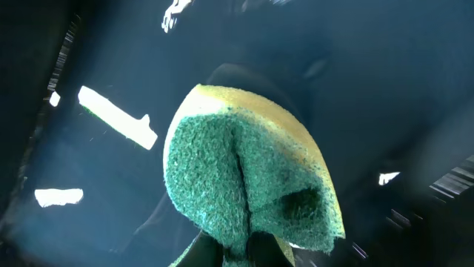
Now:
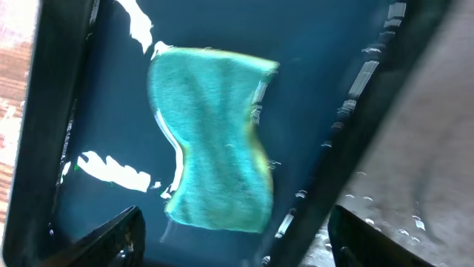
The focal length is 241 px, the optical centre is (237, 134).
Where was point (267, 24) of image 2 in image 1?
[325, 73]
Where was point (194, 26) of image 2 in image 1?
[231, 49]
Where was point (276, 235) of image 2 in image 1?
out of view
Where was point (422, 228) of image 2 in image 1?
out of view
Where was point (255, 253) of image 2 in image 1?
out of view
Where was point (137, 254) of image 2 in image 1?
on the gripper
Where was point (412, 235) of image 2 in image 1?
out of view
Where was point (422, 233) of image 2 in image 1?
out of view
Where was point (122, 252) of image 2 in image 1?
on the gripper
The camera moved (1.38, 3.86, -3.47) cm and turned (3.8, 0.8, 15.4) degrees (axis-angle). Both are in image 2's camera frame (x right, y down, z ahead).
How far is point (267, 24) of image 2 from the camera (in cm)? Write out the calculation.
In image 1: (325, 73)
Lens distortion: small
With the camera's turn undone = (325, 73) rotated by (-3.8, -0.8, -15.4) degrees = (303, 70)
Disparity in y = 70 - 24 = 46 px
Pixels from centre = 70 - 134 = -64 px
Depth = (focal length × move down - pixels from centre × move ahead) / disparity = (241 × 3.86 - (-64) × (-3.47)) / 46 = (930.26 - 222.08) / 46 = 708.18 / 46 = 15.4 cm
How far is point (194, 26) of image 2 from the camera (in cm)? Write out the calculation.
In image 1: (231, 49)
Lens distortion: small
With the camera's turn undone = (231, 49) rotated by (-3.8, -0.8, -15.4) degrees = (208, 71)
Disparity in y = 71 - 26 = 45 px
Pixels from centre = 71 - 134 = -63 px
Depth = (focal length × move down - pixels from centre × move ahead) / disparity = (241 × 3.86 - (-63) × (-3.47)) / 45 = (930.26 - 218.61) / 45 = 711.65 / 45 = 15.8 cm
